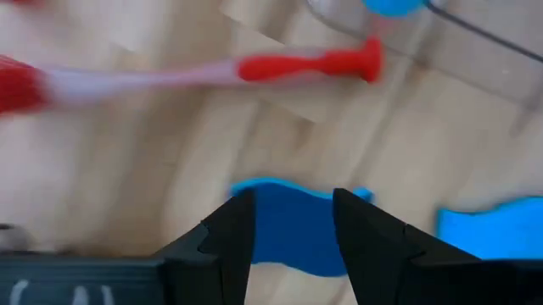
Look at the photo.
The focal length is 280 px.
Operator: Kindly provide the distance between the spot at pixel <482, 98> and the blue sponge located at <292, 229>. In cm, please. Roughly is fine.
Robot: 18 centimeters
Operator: whether the red-pink brush located at <254, 69> is farther from the viewer than the spot at pixel <402, 279>
Robot: yes
Operator: What's the range from the camera to the blue sponge located at <292, 229>? In cm, please. Roughly is fine.
Robot: 21 centimeters
Operator: Could you estimate how far the spot at pixel <497, 144> is from the camera? In cm, please. Roughly is fine.
Robot: 22 centimeters
Operator: Camera distance of the spot at pixel <482, 98>? In cm, please. Roughly is fine.
Robot: 21 centimeters
Operator: Give the 3D distance separating the spot at pixel <9, 128> and the red-pink brush located at <254, 69>. In cm, please. Roughly is fine.
Robot: 17 centimeters
Operator: In the actual world, the spot at pixel <487, 140> is how far from the spot at pixel <469, 21>? In cm, please. Roughly is fine.
Robot: 9 centimeters
Operator: Guess how far the spot at pixel <9, 128> is from the lens. In cm, please. Roughly is fine.
Robot: 19 centimeters
